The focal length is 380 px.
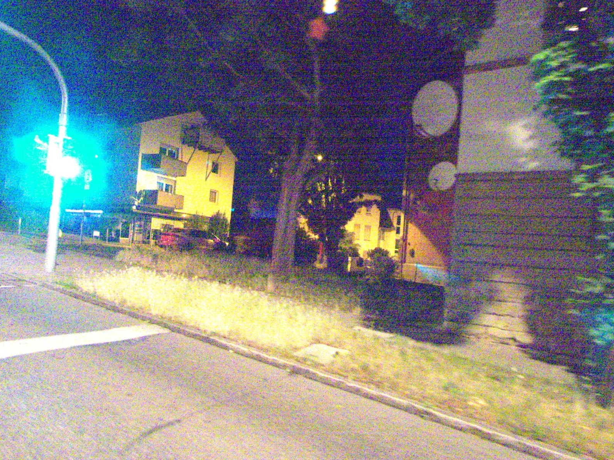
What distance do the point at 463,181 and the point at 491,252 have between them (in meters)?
1.37

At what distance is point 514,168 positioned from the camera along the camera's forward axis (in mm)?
6836

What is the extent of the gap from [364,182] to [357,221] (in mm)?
21013

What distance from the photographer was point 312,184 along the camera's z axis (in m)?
12.4

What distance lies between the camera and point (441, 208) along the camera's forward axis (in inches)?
785

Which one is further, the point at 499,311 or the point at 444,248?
the point at 444,248

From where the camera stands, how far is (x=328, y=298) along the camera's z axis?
31.2ft

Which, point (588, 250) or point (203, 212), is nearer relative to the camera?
point (588, 250)

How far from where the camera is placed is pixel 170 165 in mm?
30055

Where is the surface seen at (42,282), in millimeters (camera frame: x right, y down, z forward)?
(-5553, 1061, 7881)

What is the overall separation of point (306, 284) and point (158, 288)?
4477 millimetres

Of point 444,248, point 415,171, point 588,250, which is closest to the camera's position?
point 588,250

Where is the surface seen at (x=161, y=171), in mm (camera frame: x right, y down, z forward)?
(-11616, -4517, 30311)

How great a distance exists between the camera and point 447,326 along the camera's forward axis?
7092 millimetres

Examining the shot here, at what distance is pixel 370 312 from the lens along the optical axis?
838cm

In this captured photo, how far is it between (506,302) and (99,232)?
27.3 meters

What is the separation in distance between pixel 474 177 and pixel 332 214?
17261 mm

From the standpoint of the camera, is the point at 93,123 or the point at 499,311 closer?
the point at 499,311

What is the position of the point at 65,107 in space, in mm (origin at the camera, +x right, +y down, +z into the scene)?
(-5892, -2876, 9277)

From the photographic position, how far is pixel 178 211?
32.5 meters

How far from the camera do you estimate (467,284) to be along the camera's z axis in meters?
6.98

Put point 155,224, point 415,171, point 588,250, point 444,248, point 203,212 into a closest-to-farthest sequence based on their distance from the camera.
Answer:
point 588,250
point 444,248
point 415,171
point 155,224
point 203,212

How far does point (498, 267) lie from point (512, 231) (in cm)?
66
